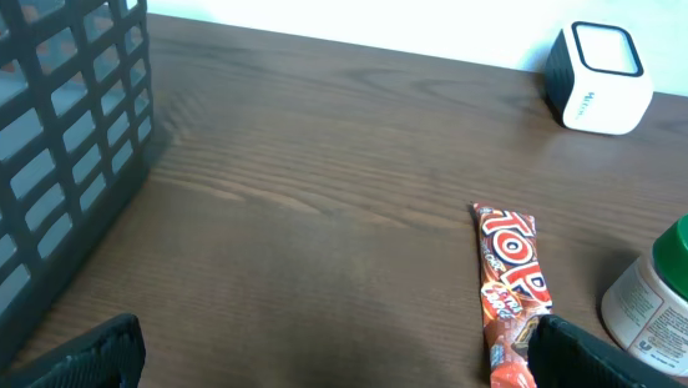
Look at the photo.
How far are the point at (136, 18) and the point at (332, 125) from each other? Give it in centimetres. 21.2 centimetres
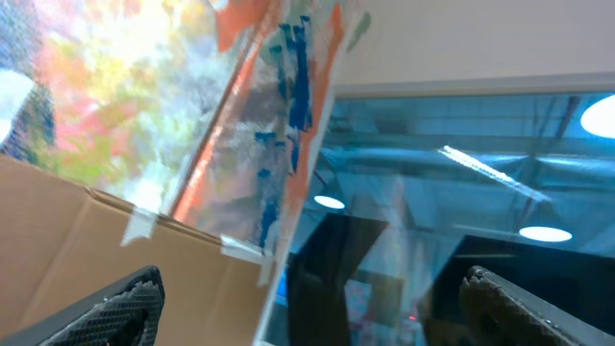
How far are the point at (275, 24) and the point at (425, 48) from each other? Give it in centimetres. 51.0 centimetres
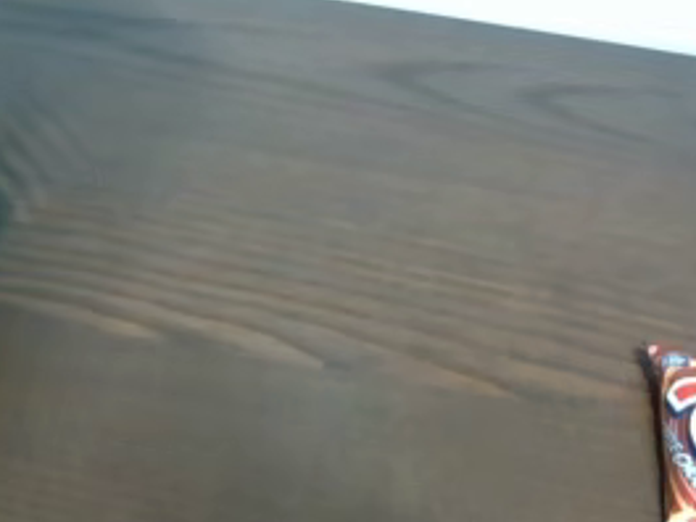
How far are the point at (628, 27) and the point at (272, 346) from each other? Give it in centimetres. 38.2 centimetres
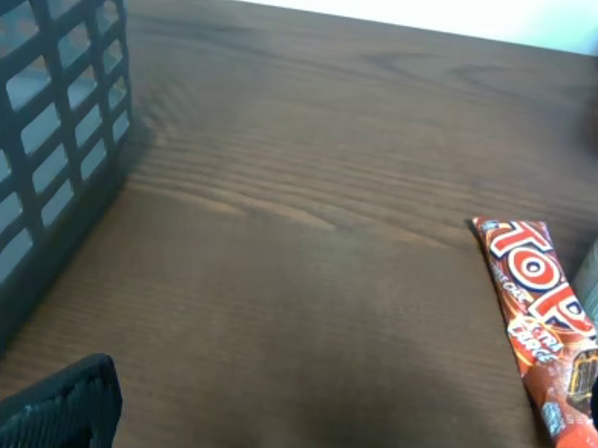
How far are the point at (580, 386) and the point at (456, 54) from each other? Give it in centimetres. 39.8 centimetres
